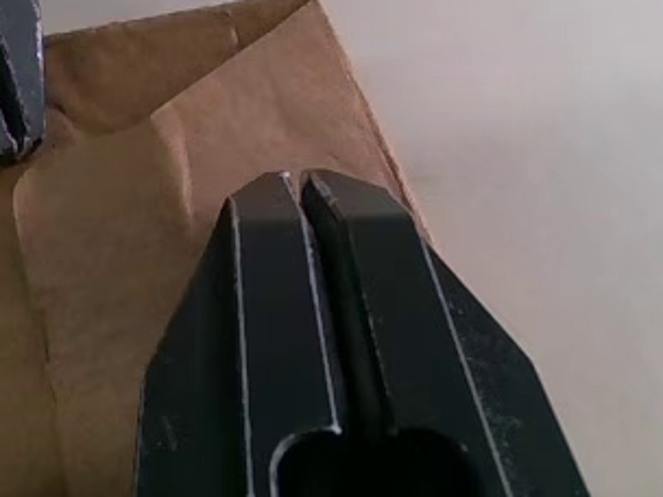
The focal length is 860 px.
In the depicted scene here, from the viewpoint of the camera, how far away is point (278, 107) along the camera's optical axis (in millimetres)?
118

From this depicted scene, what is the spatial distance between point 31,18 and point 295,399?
0.076 m

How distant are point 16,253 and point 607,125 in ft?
0.473

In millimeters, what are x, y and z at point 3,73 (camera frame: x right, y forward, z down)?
(-44, 107, -23)

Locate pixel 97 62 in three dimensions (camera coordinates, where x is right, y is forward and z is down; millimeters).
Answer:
(-33, 116, -26)

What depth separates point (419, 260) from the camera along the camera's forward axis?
78 mm

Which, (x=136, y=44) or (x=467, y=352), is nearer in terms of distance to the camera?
(x=467, y=352)

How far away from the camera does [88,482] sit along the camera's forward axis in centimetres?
9.0

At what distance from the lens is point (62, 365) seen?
97 millimetres

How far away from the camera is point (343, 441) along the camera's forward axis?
0.063 meters

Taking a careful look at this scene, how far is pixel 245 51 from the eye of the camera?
0.398 ft

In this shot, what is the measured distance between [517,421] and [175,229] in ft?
0.176

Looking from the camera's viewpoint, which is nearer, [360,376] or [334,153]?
[360,376]

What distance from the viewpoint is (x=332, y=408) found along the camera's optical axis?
2.50 inches

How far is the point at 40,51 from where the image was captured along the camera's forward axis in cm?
11.3

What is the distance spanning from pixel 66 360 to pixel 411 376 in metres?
0.048

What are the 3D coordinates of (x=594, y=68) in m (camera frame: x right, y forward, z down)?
(0.062, 0.208, -0.043)

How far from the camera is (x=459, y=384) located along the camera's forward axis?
0.219 feet

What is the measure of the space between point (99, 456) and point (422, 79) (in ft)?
0.431

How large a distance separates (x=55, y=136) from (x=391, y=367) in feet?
0.216
